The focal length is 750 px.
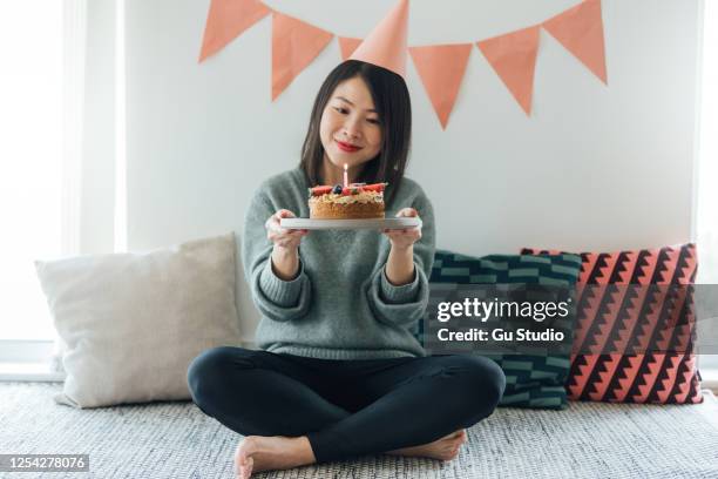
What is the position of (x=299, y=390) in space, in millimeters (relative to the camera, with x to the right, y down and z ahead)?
(-116, 294, 1471)

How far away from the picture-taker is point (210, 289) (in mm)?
1947

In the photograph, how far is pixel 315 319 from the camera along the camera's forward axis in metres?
1.63

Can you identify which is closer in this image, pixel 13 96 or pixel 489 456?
pixel 489 456

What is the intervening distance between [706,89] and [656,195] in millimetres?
334

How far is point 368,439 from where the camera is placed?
142 cm

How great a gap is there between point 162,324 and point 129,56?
720mm

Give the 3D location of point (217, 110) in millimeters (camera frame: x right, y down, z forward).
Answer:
(-379, -344, 2018)

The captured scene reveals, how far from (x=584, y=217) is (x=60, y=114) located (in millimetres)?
1434

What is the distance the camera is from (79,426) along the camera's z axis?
1687mm

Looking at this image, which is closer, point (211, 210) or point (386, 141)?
point (386, 141)

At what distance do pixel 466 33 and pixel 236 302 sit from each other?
0.94 metres

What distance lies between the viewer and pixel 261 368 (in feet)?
4.94

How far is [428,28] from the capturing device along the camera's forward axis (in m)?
1.97

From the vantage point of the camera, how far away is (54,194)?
6.86 ft

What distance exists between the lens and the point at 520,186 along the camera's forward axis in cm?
201

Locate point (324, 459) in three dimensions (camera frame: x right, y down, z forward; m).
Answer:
(-0.07, 0.42, 1.42)

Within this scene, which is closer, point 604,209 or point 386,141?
point 386,141

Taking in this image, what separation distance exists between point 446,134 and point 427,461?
882 millimetres

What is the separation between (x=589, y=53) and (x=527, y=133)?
26 centimetres

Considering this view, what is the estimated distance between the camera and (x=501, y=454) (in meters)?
1.53
